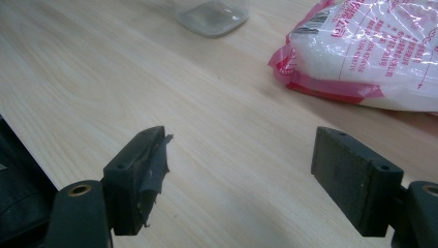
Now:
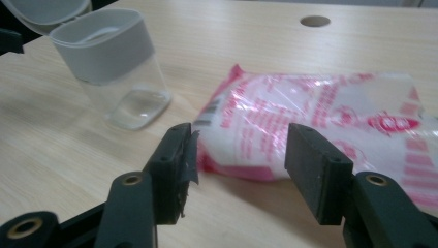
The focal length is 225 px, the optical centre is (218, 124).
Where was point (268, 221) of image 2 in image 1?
hidden
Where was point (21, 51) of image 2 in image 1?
out of view
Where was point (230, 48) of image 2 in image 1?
out of view
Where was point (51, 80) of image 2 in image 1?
out of view
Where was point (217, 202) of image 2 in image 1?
[299, 116]
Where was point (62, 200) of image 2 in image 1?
[137, 84]
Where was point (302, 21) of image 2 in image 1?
out of view
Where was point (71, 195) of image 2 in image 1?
[146, 82]
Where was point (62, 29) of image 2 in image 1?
out of view
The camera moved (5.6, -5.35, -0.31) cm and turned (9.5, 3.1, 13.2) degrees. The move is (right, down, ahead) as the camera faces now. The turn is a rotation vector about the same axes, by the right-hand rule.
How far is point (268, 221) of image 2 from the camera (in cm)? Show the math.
In image 1: hidden, so can't triangulate
Depth ≈ 16.7 cm
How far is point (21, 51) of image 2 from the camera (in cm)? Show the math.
In image 1: out of view, so can't triangulate
Depth ≈ 26.4 cm
